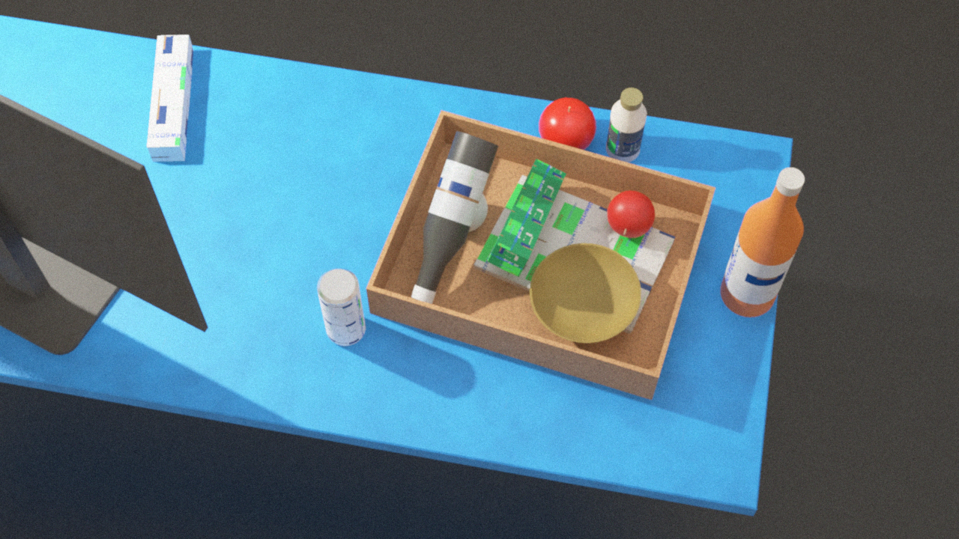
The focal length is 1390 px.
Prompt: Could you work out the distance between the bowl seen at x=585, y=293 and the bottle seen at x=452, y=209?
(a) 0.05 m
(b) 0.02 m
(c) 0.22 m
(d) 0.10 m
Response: c

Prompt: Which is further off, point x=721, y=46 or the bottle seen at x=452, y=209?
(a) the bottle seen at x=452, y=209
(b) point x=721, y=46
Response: b

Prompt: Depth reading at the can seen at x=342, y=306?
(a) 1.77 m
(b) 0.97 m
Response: a

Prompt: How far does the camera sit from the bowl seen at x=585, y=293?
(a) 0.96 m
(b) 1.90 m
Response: b

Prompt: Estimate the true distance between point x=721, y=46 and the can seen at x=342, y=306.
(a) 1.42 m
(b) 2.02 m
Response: a

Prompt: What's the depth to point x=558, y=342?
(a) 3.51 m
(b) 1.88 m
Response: b

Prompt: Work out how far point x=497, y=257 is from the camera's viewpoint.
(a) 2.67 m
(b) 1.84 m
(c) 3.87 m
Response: b

